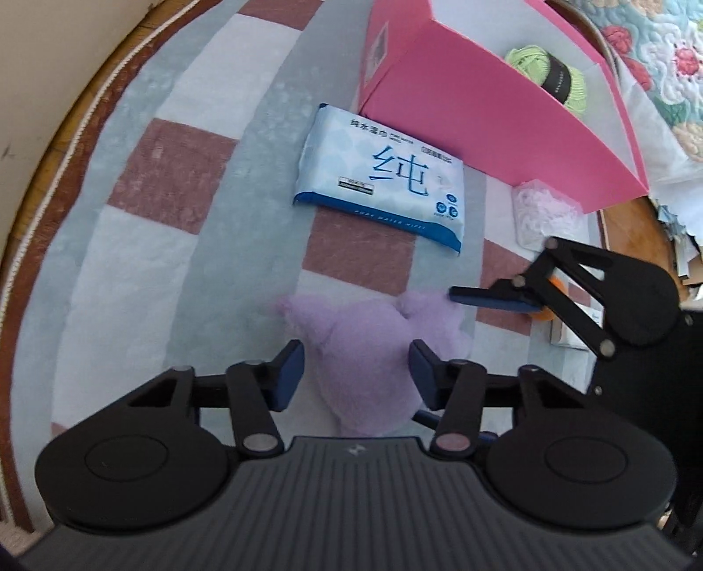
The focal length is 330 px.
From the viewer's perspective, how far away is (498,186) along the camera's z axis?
0.27m

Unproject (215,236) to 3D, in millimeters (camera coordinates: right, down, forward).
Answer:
(-79, -20, 175)

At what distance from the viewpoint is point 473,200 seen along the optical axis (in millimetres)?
256

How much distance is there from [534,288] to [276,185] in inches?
6.31

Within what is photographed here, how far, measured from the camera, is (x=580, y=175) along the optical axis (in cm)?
23.0

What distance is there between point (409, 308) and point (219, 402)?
12.2 centimetres

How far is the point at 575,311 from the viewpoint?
129mm

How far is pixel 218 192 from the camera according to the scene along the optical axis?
18.0cm

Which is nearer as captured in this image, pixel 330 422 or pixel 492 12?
pixel 330 422

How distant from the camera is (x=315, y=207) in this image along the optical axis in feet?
0.66

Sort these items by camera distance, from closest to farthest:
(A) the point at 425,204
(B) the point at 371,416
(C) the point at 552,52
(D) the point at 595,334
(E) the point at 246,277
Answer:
(D) the point at 595,334 → (B) the point at 371,416 → (E) the point at 246,277 → (A) the point at 425,204 → (C) the point at 552,52

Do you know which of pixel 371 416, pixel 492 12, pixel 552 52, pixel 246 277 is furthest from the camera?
pixel 552 52

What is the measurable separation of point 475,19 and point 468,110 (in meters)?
0.20

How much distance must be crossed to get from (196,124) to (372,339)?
17.2cm

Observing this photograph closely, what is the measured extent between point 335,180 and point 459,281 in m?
0.12

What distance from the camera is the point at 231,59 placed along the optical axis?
200 millimetres

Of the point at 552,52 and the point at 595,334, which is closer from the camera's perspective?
the point at 595,334

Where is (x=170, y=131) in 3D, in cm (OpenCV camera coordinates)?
(-11.9, -9.0, 17.4)

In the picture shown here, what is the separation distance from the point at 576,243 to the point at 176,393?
0.18 meters

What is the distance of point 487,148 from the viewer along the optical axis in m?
0.23

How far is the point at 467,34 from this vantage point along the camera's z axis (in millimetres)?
297

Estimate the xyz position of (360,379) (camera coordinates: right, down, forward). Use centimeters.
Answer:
(0.3, 5.3, 15.5)

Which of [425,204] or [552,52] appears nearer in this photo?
[425,204]
